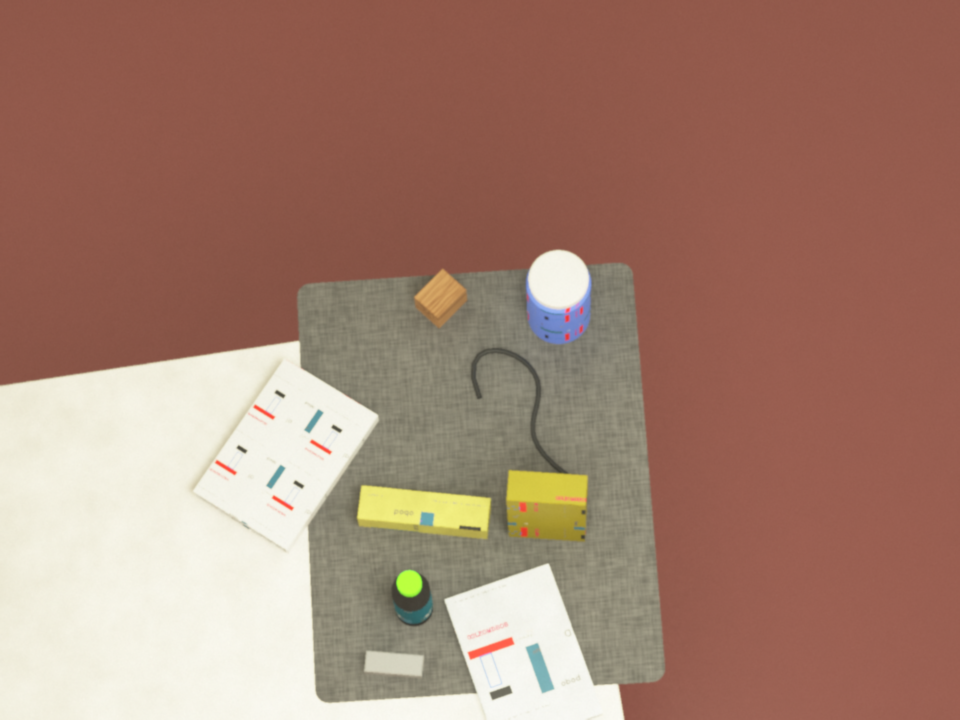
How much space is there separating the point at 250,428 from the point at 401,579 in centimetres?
32.8

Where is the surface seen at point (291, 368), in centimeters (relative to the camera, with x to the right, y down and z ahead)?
(-24.7, 1.1, 400.5)

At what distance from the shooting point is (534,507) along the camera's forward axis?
149.80 inches

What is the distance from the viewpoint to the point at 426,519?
3.919 meters

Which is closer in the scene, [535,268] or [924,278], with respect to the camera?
[535,268]

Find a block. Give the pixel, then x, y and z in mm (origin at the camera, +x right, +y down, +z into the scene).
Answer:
(440,298), at (-52, -80, 4006)

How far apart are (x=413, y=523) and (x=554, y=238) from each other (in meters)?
1.181

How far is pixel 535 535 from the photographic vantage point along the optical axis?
3.933m

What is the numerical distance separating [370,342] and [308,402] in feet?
0.397

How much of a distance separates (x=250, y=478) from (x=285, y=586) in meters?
0.147

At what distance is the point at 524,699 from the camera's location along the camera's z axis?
152.27 inches

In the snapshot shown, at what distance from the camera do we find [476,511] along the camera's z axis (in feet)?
12.862

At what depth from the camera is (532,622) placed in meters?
3.898

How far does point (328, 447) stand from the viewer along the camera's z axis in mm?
3970

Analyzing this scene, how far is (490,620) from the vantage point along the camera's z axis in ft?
12.798

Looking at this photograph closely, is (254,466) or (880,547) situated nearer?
(254,466)

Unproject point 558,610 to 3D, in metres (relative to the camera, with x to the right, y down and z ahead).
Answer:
(0.100, 0.319, 3.902)

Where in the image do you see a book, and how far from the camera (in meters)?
(523, 650), 3.887 meters
